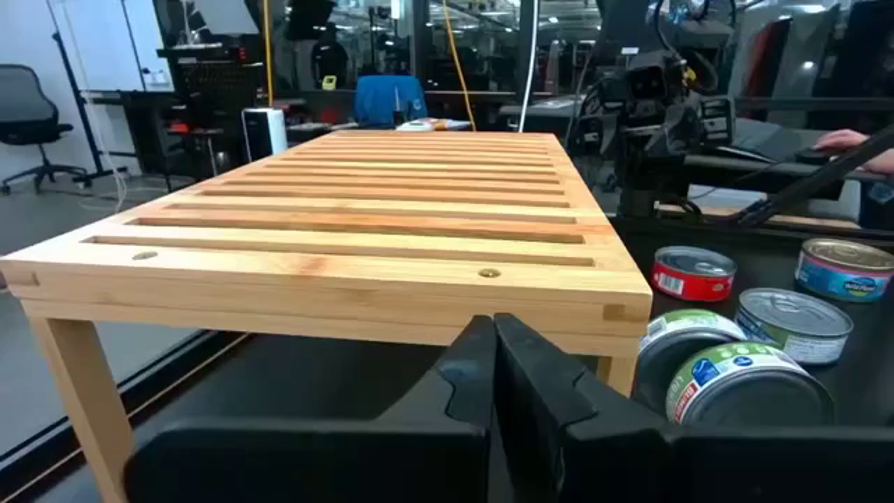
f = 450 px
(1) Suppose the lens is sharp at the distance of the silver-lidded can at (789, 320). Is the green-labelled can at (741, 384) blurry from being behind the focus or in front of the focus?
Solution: In front of the focus
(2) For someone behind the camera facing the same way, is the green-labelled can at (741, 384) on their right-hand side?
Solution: Yes
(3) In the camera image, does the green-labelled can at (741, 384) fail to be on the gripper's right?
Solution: No
